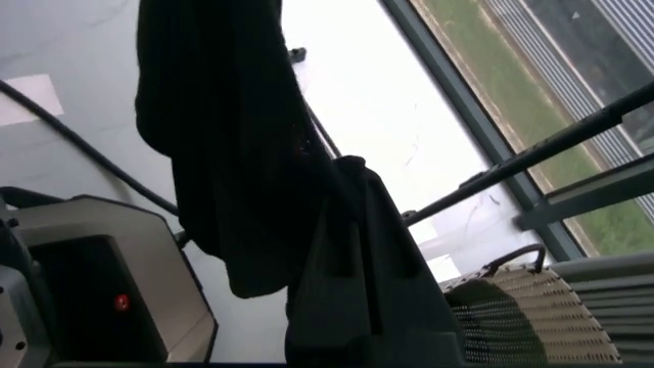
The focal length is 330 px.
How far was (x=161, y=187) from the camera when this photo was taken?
892 millimetres

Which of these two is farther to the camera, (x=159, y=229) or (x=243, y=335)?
(x=243, y=335)

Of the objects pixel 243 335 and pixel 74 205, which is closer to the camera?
pixel 74 205

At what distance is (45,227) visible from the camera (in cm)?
55.6

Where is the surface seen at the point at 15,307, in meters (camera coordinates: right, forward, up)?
(-0.309, 0.325, -0.123)

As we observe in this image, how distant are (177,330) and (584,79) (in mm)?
1364

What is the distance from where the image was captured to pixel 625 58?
38.69 inches

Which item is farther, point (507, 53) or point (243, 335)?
point (507, 53)

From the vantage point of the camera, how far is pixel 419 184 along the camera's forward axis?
1203mm

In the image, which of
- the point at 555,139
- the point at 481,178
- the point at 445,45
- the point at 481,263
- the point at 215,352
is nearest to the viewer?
the point at 555,139

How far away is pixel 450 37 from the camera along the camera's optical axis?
140.1cm

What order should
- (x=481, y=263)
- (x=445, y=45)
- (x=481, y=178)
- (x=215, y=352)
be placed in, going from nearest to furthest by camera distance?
1. (x=481, y=178)
2. (x=215, y=352)
3. (x=481, y=263)
4. (x=445, y=45)

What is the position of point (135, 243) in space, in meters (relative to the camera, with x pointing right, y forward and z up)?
(-0.354, 0.609, -0.111)

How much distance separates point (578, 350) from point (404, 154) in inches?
29.38

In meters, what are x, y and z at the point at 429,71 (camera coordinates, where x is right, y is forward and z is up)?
(0.451, 1.432, 0.490)

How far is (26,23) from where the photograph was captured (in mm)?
925

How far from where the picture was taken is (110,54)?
3.286 feet

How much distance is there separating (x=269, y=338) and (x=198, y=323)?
1.009ft

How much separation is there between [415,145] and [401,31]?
0.575 m

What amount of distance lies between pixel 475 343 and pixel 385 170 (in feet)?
1.969

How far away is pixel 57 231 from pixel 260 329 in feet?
1.685

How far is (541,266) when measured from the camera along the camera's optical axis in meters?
0.668

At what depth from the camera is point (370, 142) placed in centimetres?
120.0
